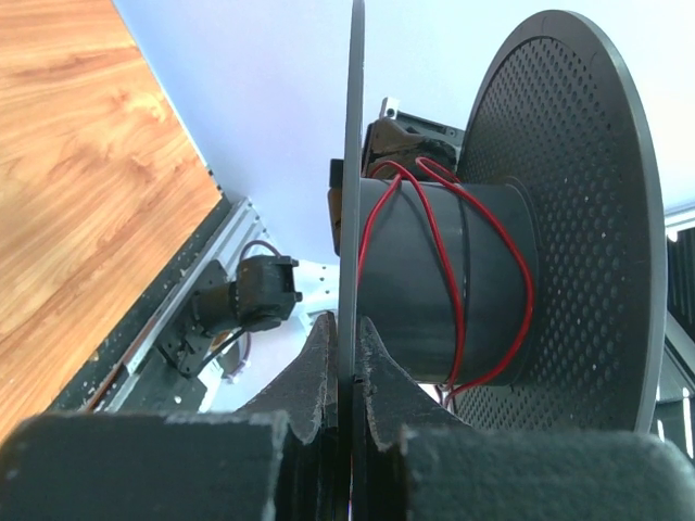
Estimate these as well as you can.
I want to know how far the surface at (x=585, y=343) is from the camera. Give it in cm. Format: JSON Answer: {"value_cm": 12.0}
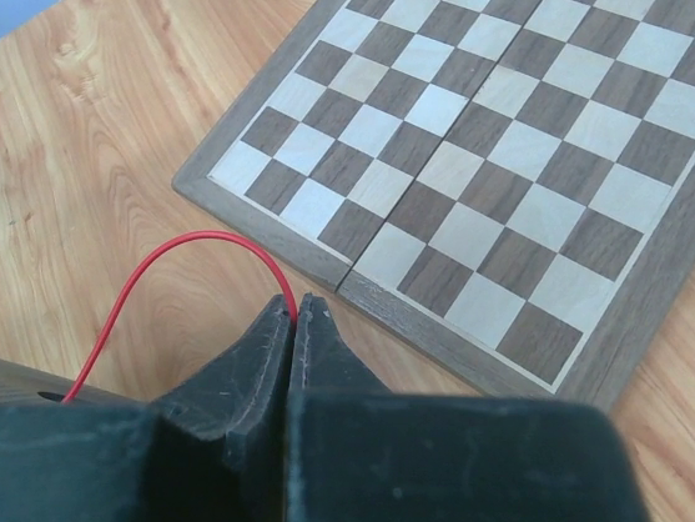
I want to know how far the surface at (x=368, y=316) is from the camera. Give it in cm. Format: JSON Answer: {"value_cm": 29.6}
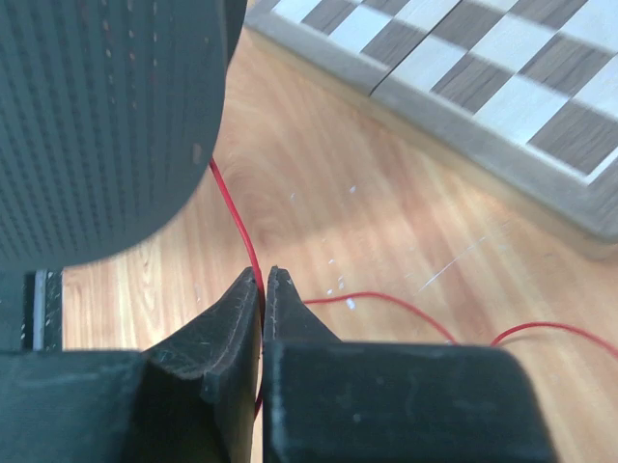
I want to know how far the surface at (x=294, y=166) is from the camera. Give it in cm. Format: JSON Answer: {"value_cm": 28.0}
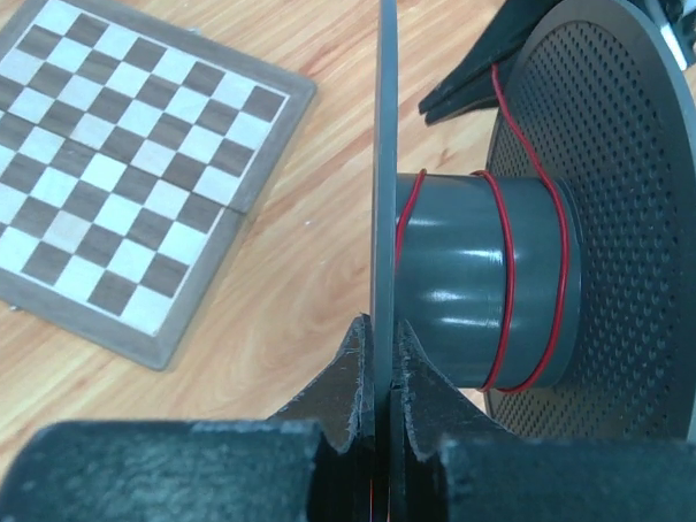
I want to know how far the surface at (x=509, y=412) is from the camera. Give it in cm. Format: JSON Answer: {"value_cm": 18.3}
